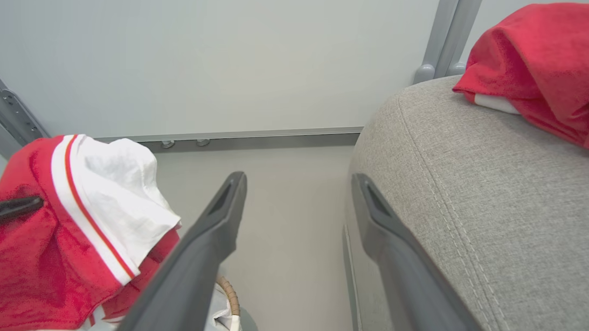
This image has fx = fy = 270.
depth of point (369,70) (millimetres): 571
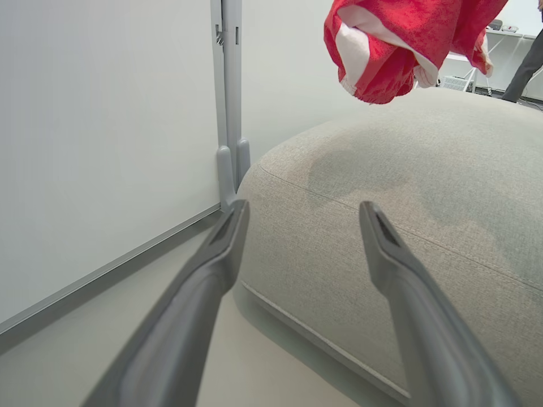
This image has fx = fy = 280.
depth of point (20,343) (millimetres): 504
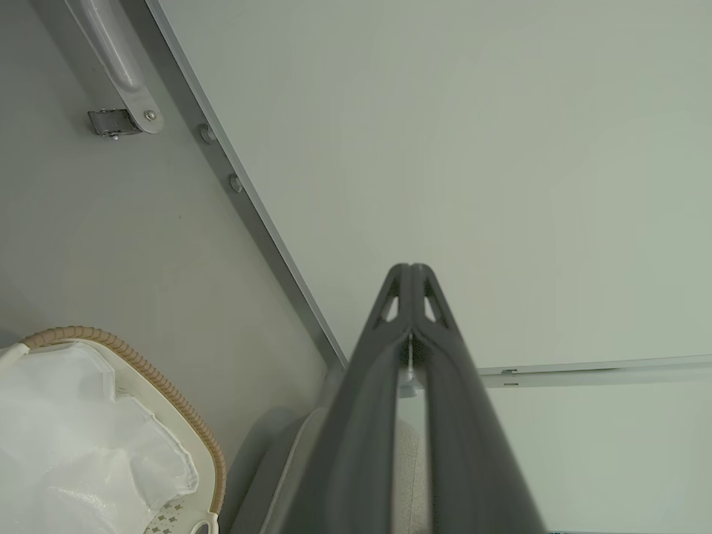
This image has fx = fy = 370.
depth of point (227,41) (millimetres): 549
